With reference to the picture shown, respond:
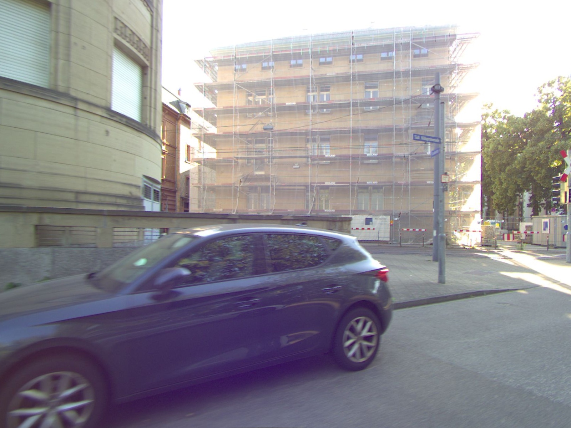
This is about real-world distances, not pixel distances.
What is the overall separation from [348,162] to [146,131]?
18.8m

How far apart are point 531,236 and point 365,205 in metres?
13.0

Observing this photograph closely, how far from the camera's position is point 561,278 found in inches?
412

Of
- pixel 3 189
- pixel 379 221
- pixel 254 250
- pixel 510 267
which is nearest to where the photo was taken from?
pixel 254 250

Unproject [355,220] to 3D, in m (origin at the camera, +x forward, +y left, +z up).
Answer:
(25.82, -5.10, -0.46)

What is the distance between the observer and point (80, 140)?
761 centimetres

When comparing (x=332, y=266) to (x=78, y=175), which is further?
(x=78, y=175)

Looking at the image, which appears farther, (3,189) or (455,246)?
(455,246)

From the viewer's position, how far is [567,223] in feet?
80.5

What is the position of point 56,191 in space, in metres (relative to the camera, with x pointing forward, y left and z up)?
(7.15, 4.79, 0.45)

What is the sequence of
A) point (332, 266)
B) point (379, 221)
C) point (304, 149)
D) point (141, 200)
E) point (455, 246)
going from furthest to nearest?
point (304, 149) > point (379, 221) > point (455, 246) > point (141, 200) > point (332, 266)

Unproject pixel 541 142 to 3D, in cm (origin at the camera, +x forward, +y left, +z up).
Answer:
(3743, -2631, 710)

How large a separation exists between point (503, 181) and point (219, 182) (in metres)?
34.1

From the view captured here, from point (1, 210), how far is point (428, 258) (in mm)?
13772

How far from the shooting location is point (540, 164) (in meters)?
37.4

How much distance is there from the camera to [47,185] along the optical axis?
6978 mm

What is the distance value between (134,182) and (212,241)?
7.12 meters

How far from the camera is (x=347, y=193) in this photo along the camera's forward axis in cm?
2808

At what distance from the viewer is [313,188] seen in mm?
28782

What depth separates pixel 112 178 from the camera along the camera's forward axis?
850cm

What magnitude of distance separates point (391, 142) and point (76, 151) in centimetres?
2248

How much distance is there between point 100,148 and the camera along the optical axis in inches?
318

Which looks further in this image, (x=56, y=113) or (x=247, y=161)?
(x=247, y=161)
